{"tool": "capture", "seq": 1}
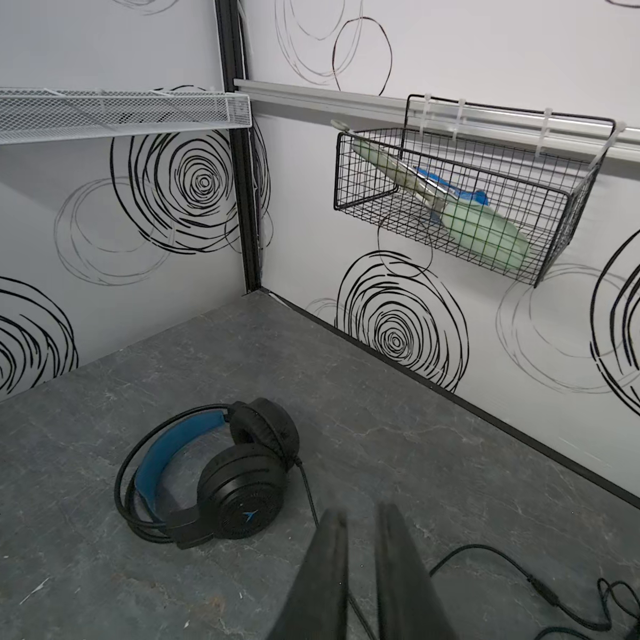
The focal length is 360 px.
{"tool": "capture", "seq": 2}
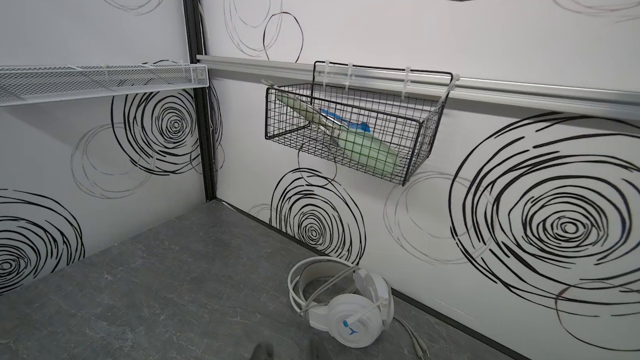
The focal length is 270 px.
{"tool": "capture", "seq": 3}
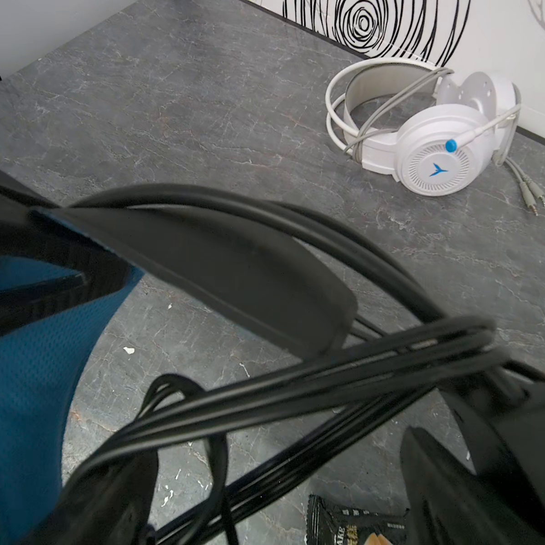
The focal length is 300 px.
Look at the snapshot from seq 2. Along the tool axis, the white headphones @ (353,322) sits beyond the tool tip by 251 mm.
